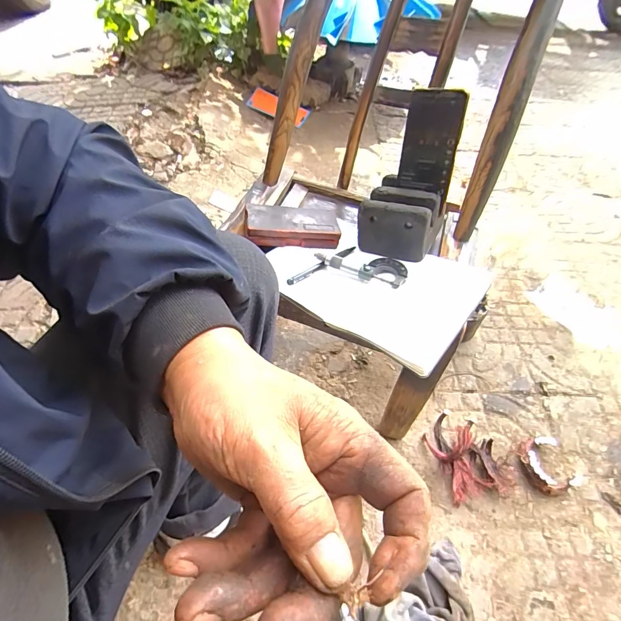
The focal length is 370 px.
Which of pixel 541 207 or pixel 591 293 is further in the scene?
pixel 541 207

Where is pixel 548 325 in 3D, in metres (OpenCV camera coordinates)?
(0.585, 0.037, 0.905)

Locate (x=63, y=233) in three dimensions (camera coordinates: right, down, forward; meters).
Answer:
(-0.159, -0.050, 0.238)

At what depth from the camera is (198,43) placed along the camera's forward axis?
1.467 meters

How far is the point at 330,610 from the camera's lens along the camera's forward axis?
0.150 metres

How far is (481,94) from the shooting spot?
1.843m

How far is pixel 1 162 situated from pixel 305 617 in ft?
0.931

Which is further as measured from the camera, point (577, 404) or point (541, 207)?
point (541, 207)

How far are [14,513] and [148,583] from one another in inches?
17.36

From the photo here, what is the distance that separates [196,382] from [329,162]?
3.973 ft

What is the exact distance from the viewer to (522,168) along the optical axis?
52.32 inches

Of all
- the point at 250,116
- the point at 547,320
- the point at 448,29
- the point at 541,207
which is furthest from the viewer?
the point at 250,116

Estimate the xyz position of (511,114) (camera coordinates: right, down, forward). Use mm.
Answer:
(272, -265, 499)

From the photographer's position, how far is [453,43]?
53.5cm

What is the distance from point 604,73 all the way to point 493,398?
227.0cm

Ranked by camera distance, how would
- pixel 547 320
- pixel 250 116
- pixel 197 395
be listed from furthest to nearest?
pixel 250 116
pixel 547 320
pixel 197 395

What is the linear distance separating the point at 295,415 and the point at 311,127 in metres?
1.537

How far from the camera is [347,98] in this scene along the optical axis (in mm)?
1582

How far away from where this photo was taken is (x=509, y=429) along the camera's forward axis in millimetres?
740

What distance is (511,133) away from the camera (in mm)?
512

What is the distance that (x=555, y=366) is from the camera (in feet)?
2.735

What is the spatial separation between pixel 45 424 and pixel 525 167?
5.186ft

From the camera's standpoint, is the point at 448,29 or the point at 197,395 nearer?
the point at 197,395
